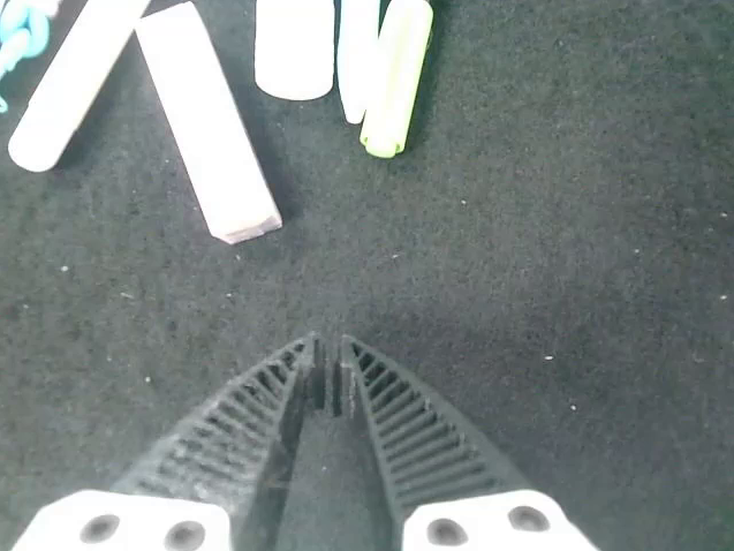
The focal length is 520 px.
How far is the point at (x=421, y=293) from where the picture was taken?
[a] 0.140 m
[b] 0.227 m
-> a
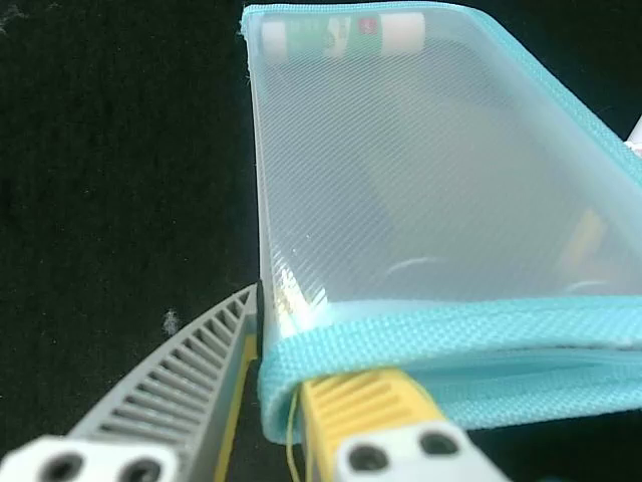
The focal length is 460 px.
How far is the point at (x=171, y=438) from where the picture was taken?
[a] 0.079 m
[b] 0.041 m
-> a
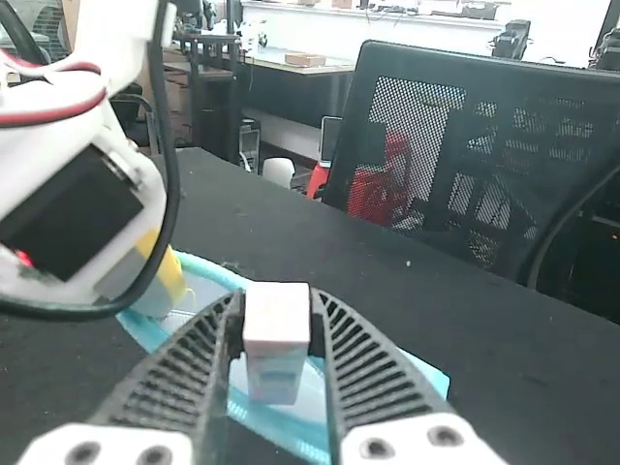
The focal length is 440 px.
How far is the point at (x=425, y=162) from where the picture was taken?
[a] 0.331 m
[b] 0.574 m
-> b
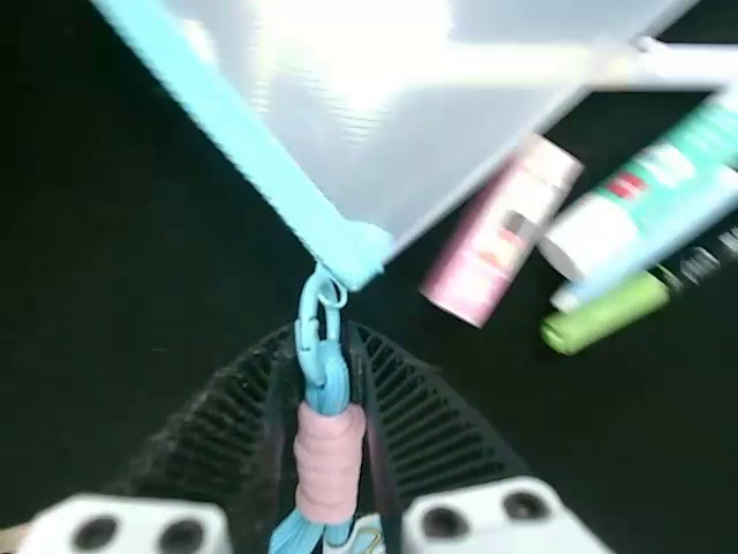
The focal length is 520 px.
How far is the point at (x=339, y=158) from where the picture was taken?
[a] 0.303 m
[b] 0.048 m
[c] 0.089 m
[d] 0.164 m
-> d
